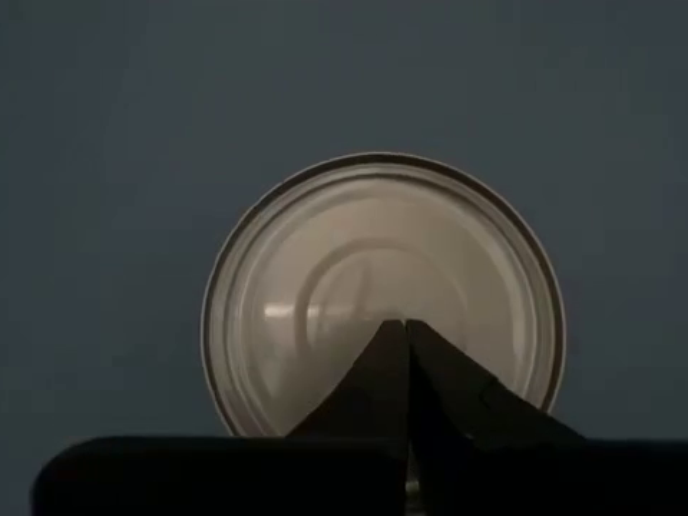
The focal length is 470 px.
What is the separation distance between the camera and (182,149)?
0.505 ft

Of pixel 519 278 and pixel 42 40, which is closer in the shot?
pixel 519 278

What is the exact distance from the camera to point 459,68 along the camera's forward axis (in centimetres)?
15.8

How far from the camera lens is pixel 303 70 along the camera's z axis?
159 mm

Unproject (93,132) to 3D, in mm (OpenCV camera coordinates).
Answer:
(-83, -42, 157)

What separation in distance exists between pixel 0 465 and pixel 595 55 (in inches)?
8.86

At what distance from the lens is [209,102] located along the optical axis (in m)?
0.158

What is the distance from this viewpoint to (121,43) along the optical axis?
0.164 m

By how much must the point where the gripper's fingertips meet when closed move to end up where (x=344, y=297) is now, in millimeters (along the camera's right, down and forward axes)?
(-13, -7, 31)

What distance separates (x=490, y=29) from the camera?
16.1 centimetres

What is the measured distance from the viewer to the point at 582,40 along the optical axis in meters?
0.159

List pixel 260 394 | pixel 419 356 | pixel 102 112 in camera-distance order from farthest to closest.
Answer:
pixel 102 112 → pixel 260 394 → pixel 419 356

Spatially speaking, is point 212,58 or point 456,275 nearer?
point 456,275

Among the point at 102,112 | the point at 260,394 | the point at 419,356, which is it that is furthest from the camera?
the point at 102,112

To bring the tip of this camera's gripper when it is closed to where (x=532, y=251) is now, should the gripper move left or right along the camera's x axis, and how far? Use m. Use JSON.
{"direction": "right", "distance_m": 0.043}

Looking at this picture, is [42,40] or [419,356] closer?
[419,356]

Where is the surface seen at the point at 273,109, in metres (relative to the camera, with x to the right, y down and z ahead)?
(-0.023, -0.049, 0.156)

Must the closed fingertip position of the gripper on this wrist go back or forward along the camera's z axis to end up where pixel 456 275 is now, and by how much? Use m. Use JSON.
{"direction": "forward", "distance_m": 0.030}

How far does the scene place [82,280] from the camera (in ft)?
0.476

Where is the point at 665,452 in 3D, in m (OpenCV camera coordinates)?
(0.024, 0.015, 0.034)

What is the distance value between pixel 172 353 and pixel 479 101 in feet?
0.413

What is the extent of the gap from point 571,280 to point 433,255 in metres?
0.042

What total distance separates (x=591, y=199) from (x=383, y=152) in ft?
0.221

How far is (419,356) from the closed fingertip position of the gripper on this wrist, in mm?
24

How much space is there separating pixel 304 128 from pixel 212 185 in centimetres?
3.5

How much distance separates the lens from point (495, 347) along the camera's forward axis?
134 millimetres

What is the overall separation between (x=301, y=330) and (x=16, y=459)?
8.8 cm
